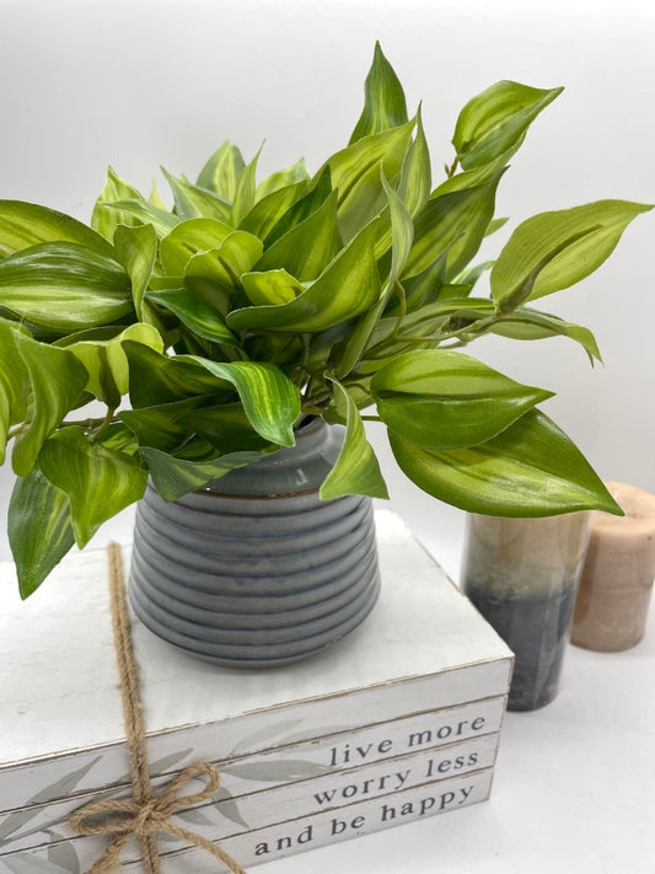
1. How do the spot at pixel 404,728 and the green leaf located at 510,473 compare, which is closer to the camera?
The green leaf located at 510,473.
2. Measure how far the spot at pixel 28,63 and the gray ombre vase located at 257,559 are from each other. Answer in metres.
My estimate is 0.367 m.
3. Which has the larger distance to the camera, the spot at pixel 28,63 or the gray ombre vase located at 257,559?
The more distant is the spot at pixel 28,63.
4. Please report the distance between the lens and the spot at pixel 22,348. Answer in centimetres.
Close to 47.2 cm.
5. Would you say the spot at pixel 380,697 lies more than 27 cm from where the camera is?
yes
